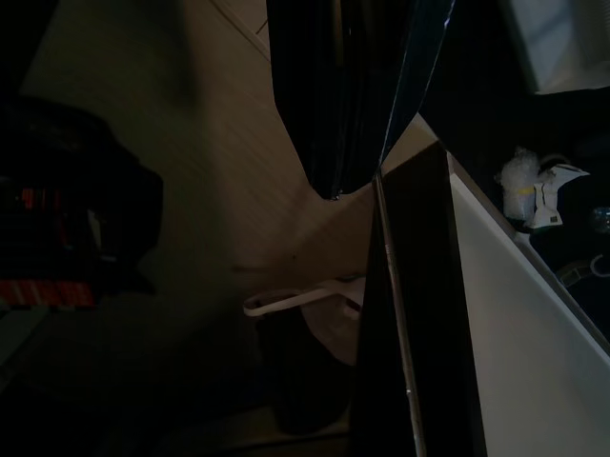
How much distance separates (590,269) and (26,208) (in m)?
1.306

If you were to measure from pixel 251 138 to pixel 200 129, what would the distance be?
4.97 inches

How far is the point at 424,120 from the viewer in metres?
0.790

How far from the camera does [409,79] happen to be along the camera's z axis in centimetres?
6.9

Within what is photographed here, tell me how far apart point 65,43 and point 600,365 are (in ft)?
4.871

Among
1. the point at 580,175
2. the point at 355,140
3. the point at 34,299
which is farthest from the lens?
the point at 34,299

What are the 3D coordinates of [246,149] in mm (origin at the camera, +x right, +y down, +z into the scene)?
(-138, -195, 915)

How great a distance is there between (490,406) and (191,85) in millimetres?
821

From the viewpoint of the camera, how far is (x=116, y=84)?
88.3cm

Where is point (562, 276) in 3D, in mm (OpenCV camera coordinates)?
(637, 114, 918)

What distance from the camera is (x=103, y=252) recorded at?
984 millimetres

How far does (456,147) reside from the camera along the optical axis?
80.7 cm

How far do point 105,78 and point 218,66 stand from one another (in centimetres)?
28.9

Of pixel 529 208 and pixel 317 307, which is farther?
pixel 317 307

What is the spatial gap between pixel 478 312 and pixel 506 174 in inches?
14.43

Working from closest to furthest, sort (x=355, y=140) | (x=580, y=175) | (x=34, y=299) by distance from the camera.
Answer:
1. (x=355, y=140)
2. (x=580, y=175)
3. (x=34, y=299)

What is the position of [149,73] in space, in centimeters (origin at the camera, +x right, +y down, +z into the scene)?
(-34.9, -35.4, 85.2)

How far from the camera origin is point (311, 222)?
3.339ft

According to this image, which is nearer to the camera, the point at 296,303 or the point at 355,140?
the point at 355,140

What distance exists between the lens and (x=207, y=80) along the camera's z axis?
2.734 ft

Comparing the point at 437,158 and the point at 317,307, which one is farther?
the point at 317,307

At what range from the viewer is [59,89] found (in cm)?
92.2

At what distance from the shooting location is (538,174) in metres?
0.774
